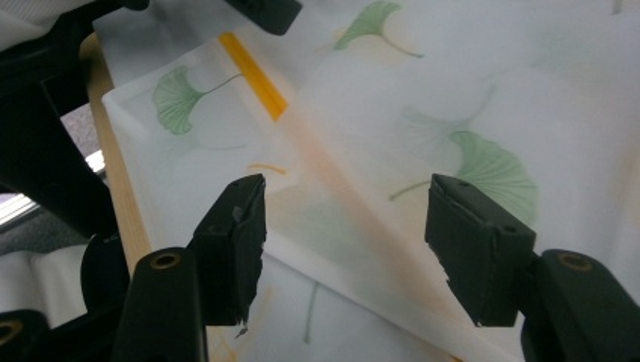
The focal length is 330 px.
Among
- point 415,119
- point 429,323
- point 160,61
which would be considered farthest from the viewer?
point 160,61

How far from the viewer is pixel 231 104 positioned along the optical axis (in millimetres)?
198

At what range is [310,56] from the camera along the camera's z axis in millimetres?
209

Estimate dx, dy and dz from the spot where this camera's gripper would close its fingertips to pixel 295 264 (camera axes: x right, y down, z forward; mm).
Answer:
(-19, 28, 32)

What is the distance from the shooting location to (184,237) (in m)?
0.163

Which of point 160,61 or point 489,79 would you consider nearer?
point 489,79

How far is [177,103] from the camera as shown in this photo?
20.6 centimetres

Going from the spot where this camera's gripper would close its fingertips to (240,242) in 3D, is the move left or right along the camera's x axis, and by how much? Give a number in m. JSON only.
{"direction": "left", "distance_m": 0.027}

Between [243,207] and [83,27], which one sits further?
[83,27]

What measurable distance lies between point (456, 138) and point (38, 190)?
383 mm

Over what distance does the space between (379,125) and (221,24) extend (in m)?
0.155

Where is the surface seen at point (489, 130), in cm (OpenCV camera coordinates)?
(8.4, -2.5, 15.9)

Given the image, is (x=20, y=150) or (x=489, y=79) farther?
(x=20, y=150)

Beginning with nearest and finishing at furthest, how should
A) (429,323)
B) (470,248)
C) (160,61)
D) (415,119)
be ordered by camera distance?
(470,248)
(429,323)
(415,119)
(160,61)

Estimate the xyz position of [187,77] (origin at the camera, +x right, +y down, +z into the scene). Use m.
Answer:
(-0.086, -0.069, 0.215)

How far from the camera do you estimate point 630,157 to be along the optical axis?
0.460ft

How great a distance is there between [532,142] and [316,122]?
10.6cm

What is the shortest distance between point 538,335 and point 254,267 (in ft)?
0.208

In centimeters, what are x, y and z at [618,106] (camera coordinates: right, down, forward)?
(14.1, -3.6, 15.3)

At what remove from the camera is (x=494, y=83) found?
0.173m

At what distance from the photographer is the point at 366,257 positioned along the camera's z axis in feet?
0.458

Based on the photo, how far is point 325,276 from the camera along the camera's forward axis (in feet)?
0.455

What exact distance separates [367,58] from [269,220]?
0.380 ft

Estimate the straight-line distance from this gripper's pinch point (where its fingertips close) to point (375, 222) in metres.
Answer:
0.039

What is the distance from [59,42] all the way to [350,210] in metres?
0.251

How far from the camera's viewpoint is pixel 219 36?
230 mm

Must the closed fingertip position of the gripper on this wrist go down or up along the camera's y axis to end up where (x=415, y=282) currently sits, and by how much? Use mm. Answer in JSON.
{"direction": "down", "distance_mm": 32}
